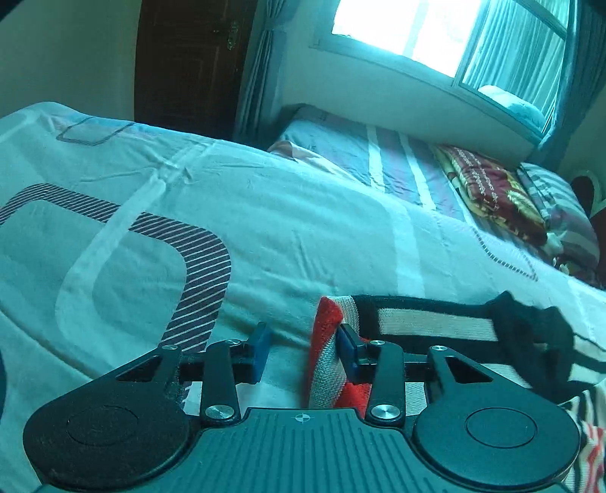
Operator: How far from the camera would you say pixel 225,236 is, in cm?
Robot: About 19.7 cm from the camera.
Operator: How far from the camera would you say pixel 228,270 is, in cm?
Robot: About 17.9 cm from the camera.
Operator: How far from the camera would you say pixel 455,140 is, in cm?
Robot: About 145.8 cm from the camera.
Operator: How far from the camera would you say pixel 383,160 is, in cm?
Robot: About 113.8 cm from the camera.
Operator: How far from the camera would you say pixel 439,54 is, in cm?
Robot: About 125.2 cm from the camera.
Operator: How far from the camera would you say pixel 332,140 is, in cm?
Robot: About 114.1 cm from the camera.
